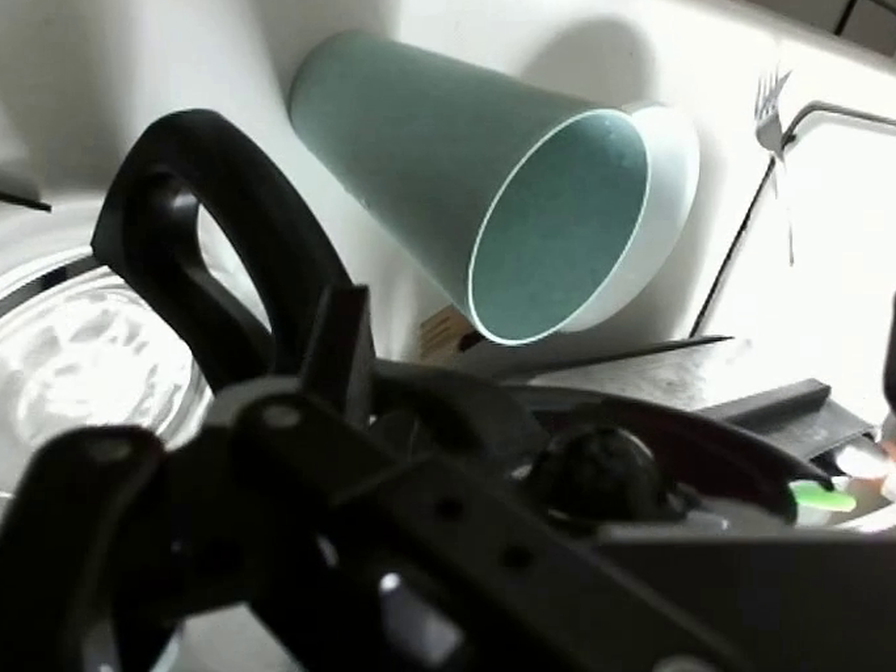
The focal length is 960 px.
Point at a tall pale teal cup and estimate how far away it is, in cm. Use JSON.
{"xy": [492, 168], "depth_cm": 29.9}
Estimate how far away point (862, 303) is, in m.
0.948
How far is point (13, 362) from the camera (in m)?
0.354
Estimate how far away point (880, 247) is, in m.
0.912
